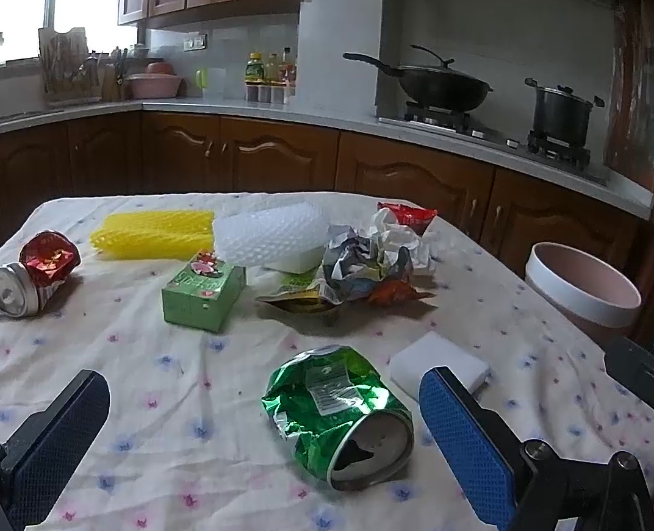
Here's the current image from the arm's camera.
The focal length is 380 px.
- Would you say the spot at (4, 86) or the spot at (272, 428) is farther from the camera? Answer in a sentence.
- That's the spot at (4, 86).
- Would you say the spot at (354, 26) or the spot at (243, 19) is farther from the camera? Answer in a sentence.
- That's the spot at (243, 19).
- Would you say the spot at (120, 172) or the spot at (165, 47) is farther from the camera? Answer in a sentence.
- That's the spot at (165, 47).
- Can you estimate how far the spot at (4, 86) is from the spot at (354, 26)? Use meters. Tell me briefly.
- About 1.518 meters.
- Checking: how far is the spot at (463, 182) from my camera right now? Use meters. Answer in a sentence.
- It's 0.946 meters away.
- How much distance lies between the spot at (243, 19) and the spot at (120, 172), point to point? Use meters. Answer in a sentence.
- My estimate is 1.001 meters.
